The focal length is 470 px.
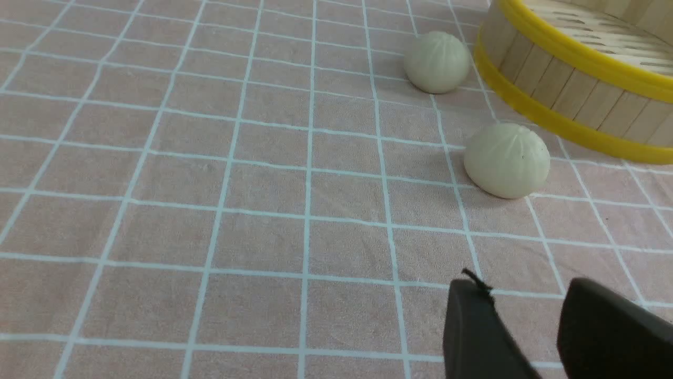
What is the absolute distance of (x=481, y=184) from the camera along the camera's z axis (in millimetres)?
303

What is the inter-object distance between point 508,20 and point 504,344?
0.345 m

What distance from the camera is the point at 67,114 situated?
11.14 inches

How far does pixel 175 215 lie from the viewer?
24.7 centimetres

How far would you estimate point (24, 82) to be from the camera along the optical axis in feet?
0.970

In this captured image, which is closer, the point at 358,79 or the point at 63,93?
the point at 63,93

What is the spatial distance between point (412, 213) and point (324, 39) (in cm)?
19.8

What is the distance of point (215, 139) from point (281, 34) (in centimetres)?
14.7

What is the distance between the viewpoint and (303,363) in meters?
0.206

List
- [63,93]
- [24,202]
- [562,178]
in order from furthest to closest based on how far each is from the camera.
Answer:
[562,178], [63,93], [24,202]

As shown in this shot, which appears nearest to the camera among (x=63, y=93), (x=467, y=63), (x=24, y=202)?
(x=24, y=202)

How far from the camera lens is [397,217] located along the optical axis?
10.92 inches

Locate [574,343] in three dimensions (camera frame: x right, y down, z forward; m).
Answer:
(0.053, 0.033, 0.107)

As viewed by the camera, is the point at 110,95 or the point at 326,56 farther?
the point at 326,56

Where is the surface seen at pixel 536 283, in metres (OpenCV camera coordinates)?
(0.109, 0.048, 0.263)

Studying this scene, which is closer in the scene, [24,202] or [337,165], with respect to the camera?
[24,202]

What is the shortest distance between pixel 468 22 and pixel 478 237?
292 mm

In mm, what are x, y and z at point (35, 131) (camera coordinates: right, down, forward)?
(-171, -36, 269)

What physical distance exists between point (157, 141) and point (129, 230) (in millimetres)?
68

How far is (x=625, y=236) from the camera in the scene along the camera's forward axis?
0.305 m

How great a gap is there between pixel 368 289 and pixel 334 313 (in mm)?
23

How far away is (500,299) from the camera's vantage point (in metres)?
0.250

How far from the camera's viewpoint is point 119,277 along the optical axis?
217 millimetres
